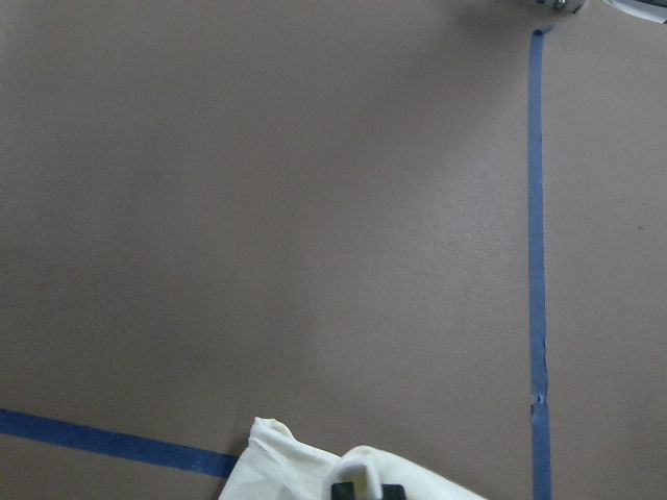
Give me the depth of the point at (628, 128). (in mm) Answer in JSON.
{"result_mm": 355}
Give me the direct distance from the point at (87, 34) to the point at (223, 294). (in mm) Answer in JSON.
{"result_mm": 202}
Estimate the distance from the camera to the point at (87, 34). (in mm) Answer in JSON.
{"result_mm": 315}
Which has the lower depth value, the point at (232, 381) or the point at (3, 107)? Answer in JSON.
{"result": "point at (232, 381)"}
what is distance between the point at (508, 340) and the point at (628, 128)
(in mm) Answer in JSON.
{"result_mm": 202}
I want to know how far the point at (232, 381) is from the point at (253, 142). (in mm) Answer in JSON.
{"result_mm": 145}
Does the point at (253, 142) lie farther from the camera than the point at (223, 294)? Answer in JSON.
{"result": true}
